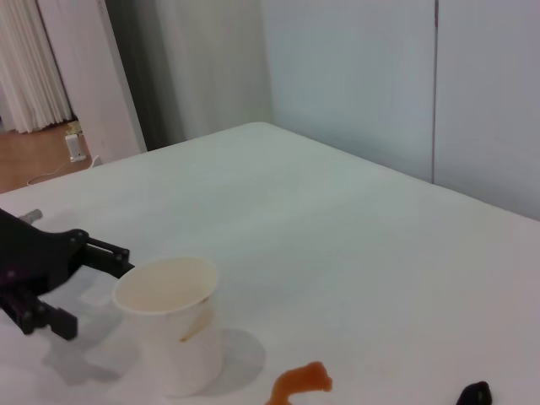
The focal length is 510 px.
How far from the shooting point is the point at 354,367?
1.265ft

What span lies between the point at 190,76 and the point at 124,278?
128.1cm

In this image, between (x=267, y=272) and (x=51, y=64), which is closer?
(x=267, y=272)

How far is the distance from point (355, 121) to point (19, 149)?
10.390 feet

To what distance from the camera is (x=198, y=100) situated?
5.167ft

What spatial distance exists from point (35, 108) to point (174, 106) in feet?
7.906

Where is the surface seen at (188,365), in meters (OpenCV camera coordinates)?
(-0.062, 0.115, 0.364)

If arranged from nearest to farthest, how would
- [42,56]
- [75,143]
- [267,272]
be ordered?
1. [267,272]
2. [75,143]
3. [42,56]

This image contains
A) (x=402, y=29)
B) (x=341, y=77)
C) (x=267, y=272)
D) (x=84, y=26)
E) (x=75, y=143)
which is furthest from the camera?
(x=75, y=143)

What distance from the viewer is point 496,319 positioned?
0.417m

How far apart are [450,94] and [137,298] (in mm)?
414

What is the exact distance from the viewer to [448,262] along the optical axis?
494 millimetres

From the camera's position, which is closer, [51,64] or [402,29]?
[402,29]

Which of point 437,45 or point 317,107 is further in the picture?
point 317,107

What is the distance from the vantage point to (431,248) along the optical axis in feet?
1.705

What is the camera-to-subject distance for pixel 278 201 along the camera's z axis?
65.5 centimetres

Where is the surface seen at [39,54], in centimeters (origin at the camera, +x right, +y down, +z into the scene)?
(-166.2, -105.1, 362.6)

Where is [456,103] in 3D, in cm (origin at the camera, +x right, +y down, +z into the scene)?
(20.4, -11.4, 58.1)

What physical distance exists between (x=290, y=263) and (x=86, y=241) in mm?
204

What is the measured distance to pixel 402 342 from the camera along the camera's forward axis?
0.404 metres

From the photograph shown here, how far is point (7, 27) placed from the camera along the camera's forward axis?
3.449 m

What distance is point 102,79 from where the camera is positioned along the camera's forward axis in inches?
73.76

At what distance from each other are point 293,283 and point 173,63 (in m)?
1.322
